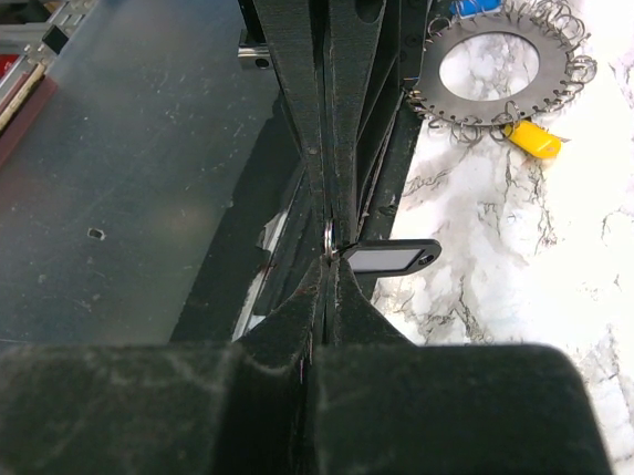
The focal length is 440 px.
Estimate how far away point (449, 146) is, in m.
0.362
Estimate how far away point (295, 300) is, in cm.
10.6
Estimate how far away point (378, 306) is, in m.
0.316
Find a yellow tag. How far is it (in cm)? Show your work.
Pixel: (531, 137)
Endpoints: (515, 129), (557, 153)
Apparent span = √((557 − 515)² + (153 − 129)²) = 48 px
Actual span ≈ 3.7 cm
Depth = focal length × actual span / apparent span = 440 × 3.7 / 48 = 33.9 cm
